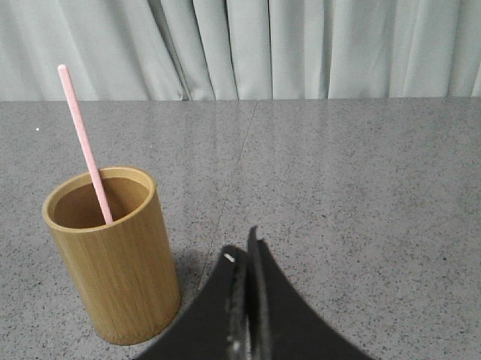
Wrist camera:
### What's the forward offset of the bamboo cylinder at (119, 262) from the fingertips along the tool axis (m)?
about 0.127 m

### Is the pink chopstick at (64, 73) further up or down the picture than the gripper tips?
up

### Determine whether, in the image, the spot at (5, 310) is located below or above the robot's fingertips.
below

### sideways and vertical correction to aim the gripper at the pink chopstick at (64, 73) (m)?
0.141 m to the left, then 0.040 m up

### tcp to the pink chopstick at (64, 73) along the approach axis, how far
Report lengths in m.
about 0.202 m

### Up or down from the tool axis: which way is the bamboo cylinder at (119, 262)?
down

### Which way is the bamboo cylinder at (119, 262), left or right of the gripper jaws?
left

